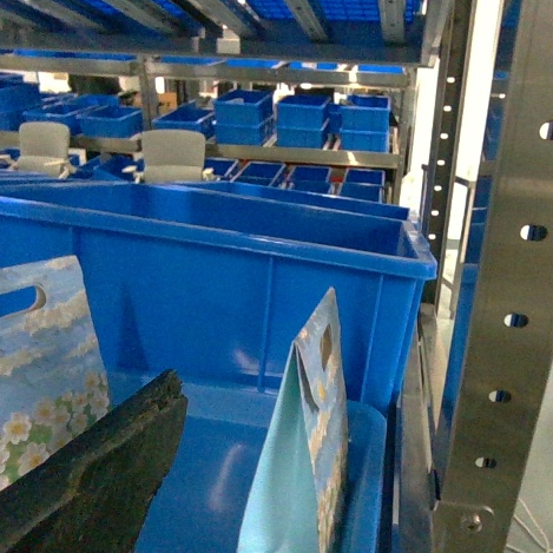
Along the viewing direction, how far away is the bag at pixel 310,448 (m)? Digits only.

0.236

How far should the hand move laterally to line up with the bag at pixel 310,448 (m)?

left by 0.023

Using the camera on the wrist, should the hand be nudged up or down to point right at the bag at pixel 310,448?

down

